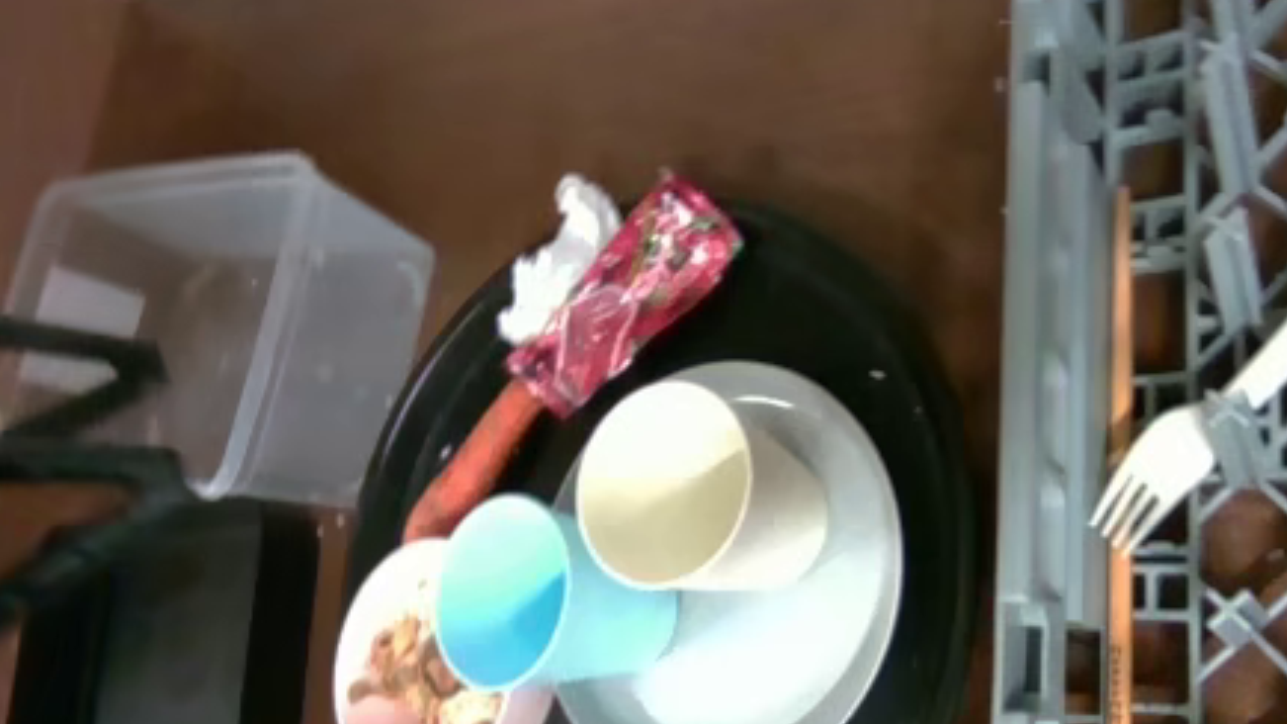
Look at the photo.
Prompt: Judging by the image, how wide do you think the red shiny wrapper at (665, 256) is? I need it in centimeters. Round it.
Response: Looks like 5 centimeters.

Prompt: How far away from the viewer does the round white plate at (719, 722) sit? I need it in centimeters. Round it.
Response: About 42 centimeters from the camera.

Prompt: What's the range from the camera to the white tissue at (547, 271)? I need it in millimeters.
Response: The camera is 487 millimeters from the white tissue at (547, 271).

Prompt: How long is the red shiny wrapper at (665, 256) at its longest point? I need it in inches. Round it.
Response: 5 inches end to end.

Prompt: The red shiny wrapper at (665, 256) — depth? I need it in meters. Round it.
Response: It's about 0.46 meters away.

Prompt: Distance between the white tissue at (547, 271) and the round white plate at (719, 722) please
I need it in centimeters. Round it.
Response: About 24 centimeters apart.

